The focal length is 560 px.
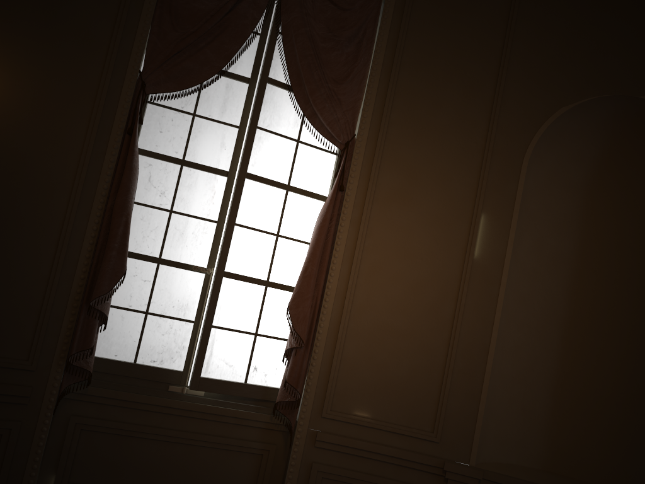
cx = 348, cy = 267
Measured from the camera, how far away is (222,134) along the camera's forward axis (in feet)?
11.5

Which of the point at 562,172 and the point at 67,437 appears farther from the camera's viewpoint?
the point at 562,172

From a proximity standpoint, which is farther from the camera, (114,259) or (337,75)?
(337,75)

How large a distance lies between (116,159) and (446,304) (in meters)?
2.05

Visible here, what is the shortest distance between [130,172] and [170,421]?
1.48 metres

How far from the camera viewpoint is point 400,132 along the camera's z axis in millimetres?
3468

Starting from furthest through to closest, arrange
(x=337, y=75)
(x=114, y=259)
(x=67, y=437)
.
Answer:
(x=337, y=75)
(x=67, y=437)
(x=114, y=259)

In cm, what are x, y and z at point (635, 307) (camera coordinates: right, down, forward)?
(173, 24, 336)

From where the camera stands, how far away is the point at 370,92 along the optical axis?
348 cm

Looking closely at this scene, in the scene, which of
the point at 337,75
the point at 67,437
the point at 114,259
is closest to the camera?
the point at 114,259

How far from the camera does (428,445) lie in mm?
3228

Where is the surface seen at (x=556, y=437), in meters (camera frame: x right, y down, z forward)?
(1.29, 1.05, 3.47)

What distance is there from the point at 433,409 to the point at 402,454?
0.31 meters

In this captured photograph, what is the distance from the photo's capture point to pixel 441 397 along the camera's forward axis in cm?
324

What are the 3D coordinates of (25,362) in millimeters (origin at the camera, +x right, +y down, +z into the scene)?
(-1663, 488, 2877)

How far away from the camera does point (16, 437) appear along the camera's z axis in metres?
2.85

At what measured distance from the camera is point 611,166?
11.8 feet

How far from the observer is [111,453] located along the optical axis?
326 centimetres

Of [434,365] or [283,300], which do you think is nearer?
[434,365]

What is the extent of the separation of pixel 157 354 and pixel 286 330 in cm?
79

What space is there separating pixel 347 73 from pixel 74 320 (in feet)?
7.02

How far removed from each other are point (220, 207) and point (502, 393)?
2.08 m

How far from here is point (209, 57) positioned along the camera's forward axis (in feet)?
10.7
